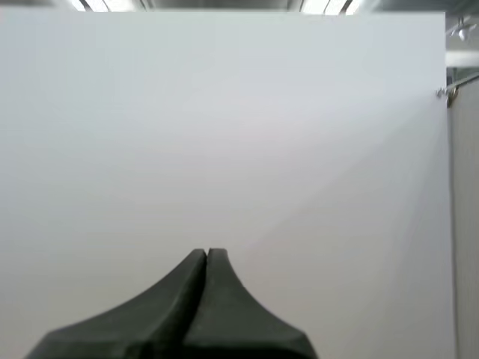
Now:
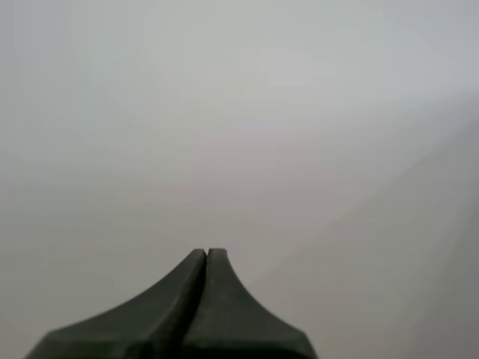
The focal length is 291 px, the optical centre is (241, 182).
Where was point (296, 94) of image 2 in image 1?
[280, 100]
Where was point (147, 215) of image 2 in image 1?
[168, 189]
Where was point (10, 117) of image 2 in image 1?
[74, 114]
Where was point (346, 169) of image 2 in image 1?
[321, 155]
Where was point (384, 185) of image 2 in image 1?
[351, 169]
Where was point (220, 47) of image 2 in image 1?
[226, 67]
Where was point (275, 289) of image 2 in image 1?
[268, 254]
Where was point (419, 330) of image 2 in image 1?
[393, 294]
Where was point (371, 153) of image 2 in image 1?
[339, 144]
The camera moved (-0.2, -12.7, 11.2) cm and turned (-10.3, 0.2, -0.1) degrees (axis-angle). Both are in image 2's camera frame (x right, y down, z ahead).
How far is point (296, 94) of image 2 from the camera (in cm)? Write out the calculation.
Match in image 1: (280, 100)
Lens distortion: small
With the camera's turn undone = (280, 100) rotated by (10.3, -0.2, 0.1) degrees = (282, 40)
Disparity in y = 40 - 94 = -54 px
Pixels from centre = 40 - 182 = -142 px
Depth = (focal length * move down - pixels from centre * move ahead) / disparity = (291 * (-12.7) - (-142) * 11.2) / (-54) = (-3695.7 - (-1590.4)) / (-54) = -2105.3 / (-54) = 39.0 cm
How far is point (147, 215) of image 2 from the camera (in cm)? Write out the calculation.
Match in image 1: (168, 189)
Lens distortion: small
With the camera's turn undone = (168, 189) rotated by (10.3, -0.2, 0.1) degrees = (166, 136)
Disparity in y = 136 - 215 = -79 px
Pixels from centre = 136 - 182 = -46 px
Depth = (focal length * move down - pixels from centre * move ahead) / disparity = (291 * (-12.7) - (-46) * 11.2) / (-79) = (-3695.7 - (-515.2)) / (-79) = -3180.5 / (-79) = 40.3 cm
